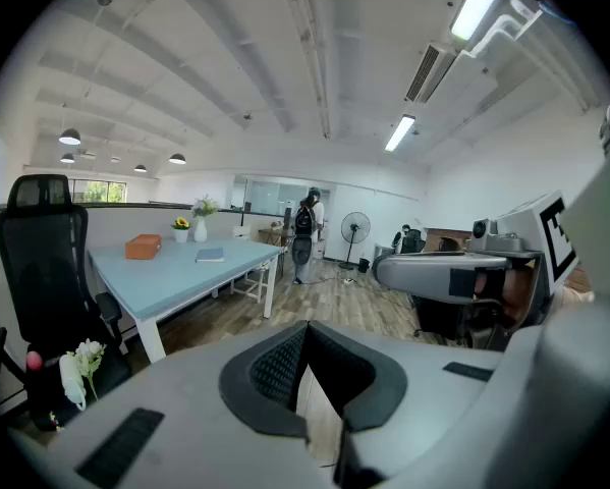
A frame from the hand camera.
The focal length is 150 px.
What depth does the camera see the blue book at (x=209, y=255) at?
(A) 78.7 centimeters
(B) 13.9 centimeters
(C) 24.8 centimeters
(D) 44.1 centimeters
A
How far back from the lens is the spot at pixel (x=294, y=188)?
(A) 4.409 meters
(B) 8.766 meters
A
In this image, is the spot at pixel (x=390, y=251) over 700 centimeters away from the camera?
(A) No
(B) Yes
A
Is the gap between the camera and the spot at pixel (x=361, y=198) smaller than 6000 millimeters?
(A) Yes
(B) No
A
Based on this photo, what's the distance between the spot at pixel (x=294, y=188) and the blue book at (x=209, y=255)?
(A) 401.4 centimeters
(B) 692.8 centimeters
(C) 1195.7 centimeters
A
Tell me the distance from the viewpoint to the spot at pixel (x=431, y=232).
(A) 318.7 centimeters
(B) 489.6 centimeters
A
